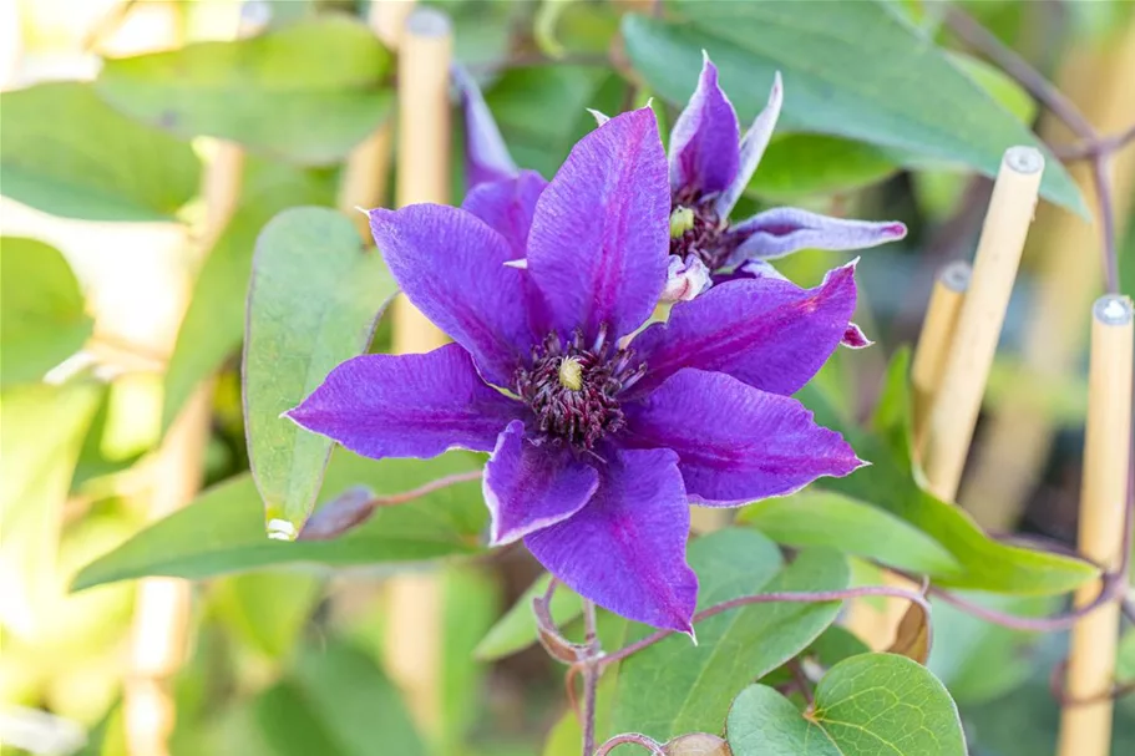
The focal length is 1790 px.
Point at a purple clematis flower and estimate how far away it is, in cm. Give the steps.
Pixel: (592, 374)
Endpoints: (378, 244), (846, 473)
Size in the image = √((846 − 378)² + (473 − 244)²) = 521 px
Real size ≈ 9.0 cm
Depth = focal length × real size / size in the image = 1790 × 9.0 / 521 = 30.9 cm
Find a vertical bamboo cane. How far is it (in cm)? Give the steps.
Pixel: (419, 333)
Endpoints: (419, 721), (424, 9)
Size in the image = √((424 − 419)² + (721 − 9)²) = 712 px
Real size ≈ 17.0 cm
Depth = focal length × real size / size in the image = 1790 × 17.0 / 712 = 42.7 cm
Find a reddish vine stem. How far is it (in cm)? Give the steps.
Pixel: (769, 600)
Endpoints: (599, 660), (923, 595)
Size in the image = √((923 − 599)² + (660 − 595)²) = 330 px
Real size ≈ 6.2 cm
Depth = focal length × real size / size in the image = 1790 × 6.2 / 330 = 33.6 cm
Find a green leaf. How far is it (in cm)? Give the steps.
Pixel: (248, 547)
Endpoints: (76, 577), (480, 498)
Size in the image = √((480 − 76)² + (577 − 498)²) = 412 px
Real size ≈ 8.9 cm
Depth = focal length × real size / size in the image = 1790 × 8.9 / 412 = 38.7 cm
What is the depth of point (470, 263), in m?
0.32
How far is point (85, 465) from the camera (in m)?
0.48
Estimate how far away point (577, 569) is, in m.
0.29
